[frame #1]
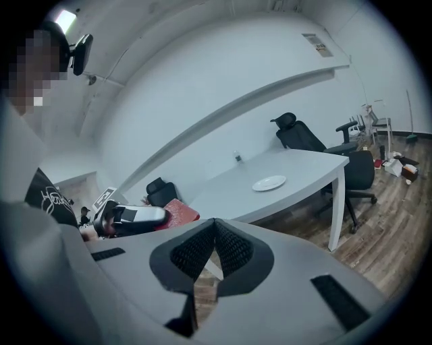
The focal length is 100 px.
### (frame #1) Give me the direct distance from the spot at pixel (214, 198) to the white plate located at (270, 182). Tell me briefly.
Close to 0.393 m.

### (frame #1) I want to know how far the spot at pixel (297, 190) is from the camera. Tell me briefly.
Roughly 0.331 m.

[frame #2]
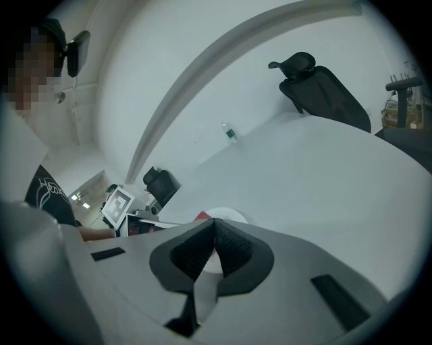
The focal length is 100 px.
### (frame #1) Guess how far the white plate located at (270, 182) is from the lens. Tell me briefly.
About 0.501 m from the camera.

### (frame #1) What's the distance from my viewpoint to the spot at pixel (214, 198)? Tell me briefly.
0.720 m.

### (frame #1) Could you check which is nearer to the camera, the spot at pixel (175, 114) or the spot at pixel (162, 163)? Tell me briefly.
Pretty sure it's the spot at pixel (175, 114).

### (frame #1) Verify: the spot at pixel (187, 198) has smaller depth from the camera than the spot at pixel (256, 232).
no

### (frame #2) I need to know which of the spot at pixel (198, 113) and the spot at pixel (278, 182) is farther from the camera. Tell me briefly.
The spot at pixel (198, 113) is farther.

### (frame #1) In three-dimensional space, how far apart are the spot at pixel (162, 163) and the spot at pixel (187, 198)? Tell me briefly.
That's roughly 0.695 m.

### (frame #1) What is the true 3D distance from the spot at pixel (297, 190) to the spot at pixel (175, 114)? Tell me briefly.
Roughly 1.455 m.

